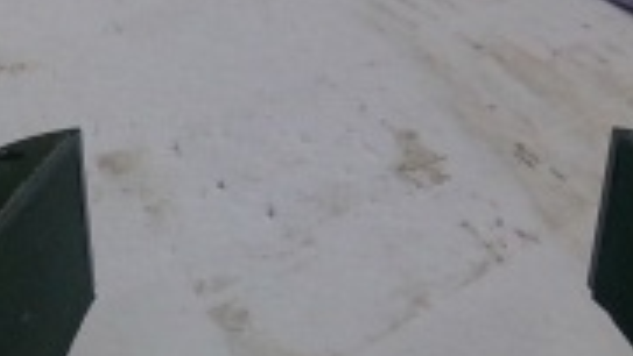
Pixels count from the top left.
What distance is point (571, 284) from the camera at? approximately 17.5 cm
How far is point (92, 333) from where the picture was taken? approximately 14.4 cm
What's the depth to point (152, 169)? approximately 18.0 cm
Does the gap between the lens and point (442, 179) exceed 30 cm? no
